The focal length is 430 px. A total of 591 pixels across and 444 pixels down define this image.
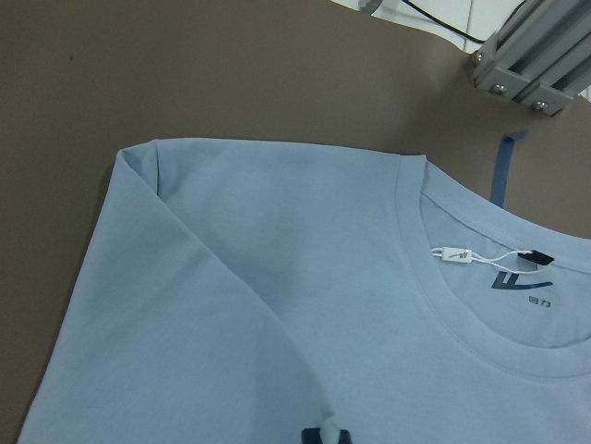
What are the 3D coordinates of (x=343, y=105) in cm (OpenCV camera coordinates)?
(3.1, -7.7, 28.0)

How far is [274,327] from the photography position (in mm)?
221

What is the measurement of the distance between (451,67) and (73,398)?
1.014ft

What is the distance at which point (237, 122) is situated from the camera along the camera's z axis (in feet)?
0.856

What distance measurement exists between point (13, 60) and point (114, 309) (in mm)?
156

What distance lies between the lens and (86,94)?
0.809ft

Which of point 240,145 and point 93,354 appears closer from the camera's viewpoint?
point 93,354

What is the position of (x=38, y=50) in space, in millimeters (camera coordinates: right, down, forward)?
(-150, -101, 249)

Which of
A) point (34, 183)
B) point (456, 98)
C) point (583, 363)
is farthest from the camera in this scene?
point (456, 98)

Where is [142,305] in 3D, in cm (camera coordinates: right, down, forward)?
(-7.7, 4.1, 21.7)

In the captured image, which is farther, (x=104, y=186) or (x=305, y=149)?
(x=305, y=149)

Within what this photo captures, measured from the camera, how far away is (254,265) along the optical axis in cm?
23.5

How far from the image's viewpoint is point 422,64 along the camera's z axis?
0.998 ft

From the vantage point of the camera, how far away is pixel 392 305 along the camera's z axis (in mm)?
244

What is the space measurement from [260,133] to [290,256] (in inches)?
3.08

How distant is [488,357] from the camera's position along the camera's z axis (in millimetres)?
247

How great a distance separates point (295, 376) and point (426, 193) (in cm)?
13.9

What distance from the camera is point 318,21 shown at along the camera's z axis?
0.298m

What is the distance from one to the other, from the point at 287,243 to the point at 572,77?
8.66 inches

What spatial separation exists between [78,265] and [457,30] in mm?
449

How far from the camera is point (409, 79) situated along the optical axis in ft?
0.978

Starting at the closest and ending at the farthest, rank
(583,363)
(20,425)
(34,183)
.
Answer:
1. (20,425)
2. (34,183)
3. (583,363)

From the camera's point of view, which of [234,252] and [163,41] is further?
[163,41]
